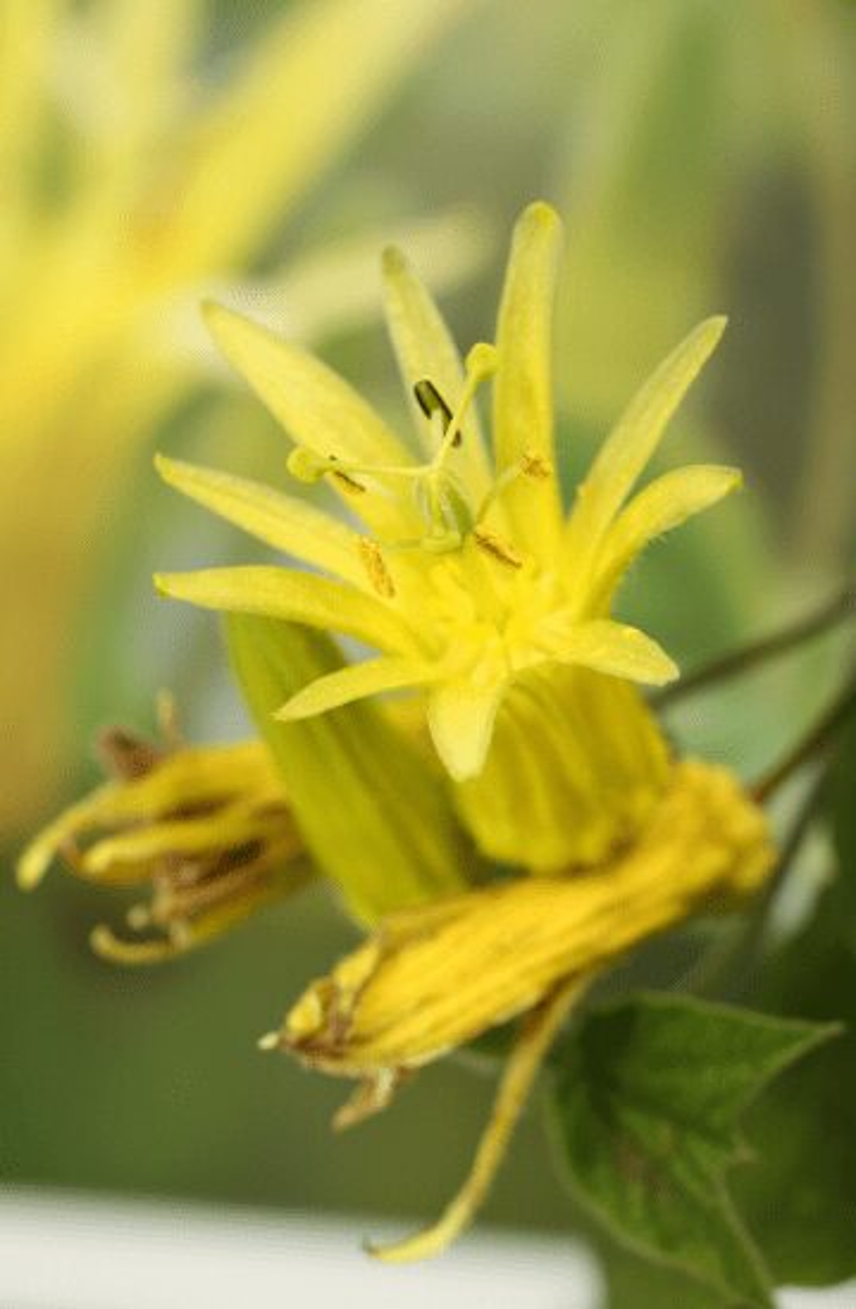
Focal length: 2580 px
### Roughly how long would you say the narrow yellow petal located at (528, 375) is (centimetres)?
2.8 cm.

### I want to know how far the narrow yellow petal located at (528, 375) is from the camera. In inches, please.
8.3 in or so.

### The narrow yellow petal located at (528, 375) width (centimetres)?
About 0.5 cm across.

